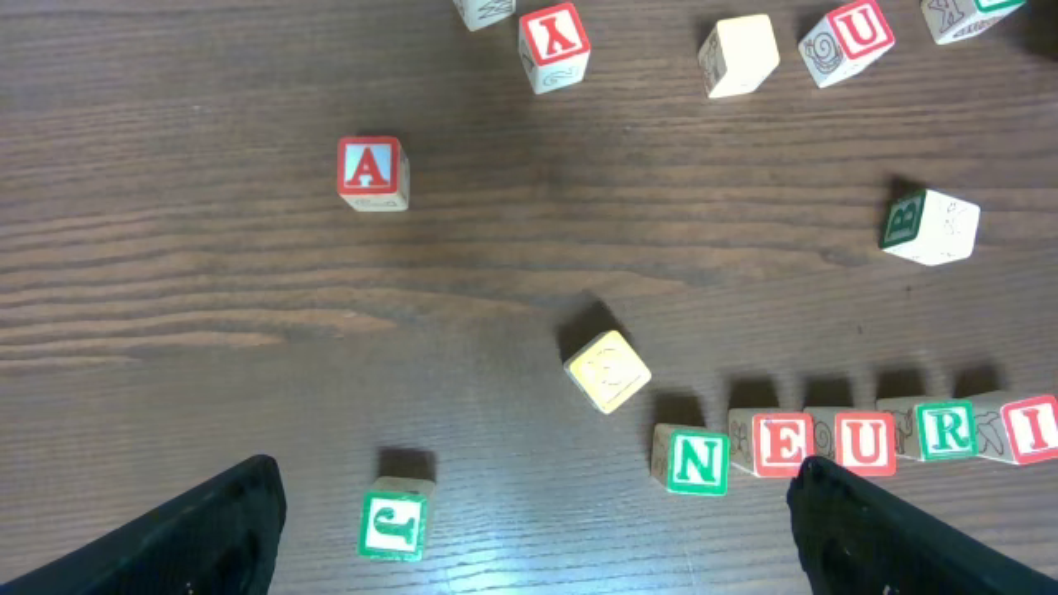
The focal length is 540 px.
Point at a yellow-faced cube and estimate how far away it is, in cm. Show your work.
Position in the image: (607, 371)
Opposite edges: (585, 344), (630, 397)
Size in pixels = √((630 − 585)² + (397 − 344)²) = 70 px
Actual size ≈ 3.3 cm
Depth = focal length × actual size ÷ size in pixels = 540 × 3.3 ÷ 70 = 25.5 cm
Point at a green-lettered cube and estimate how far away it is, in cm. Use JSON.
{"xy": [394, 524], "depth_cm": 24.8}
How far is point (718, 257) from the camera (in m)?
0.301
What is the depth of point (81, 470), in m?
0.273
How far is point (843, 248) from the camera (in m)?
0.305
